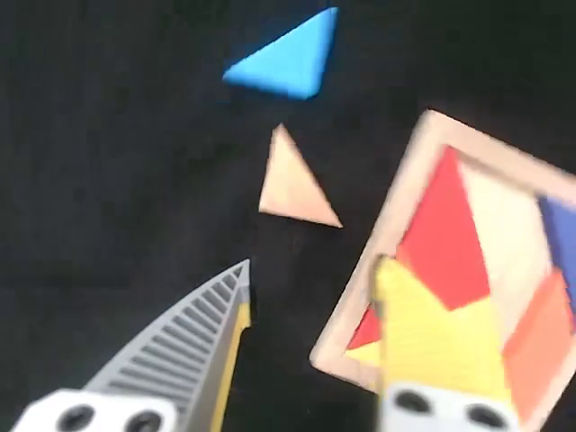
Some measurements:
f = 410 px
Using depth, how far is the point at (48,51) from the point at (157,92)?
4.2 cm
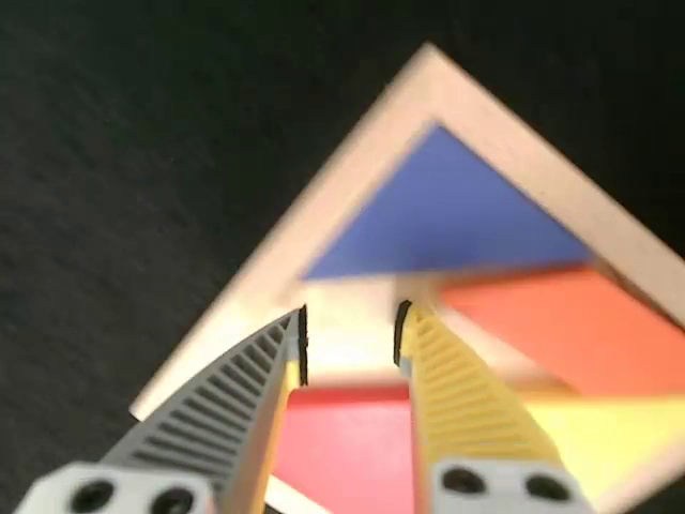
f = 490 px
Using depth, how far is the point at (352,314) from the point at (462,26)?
7.1 cm
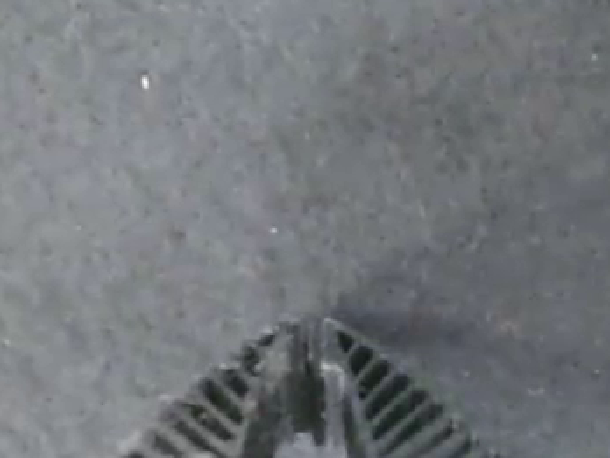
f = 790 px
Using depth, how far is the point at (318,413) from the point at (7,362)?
5.7 cm
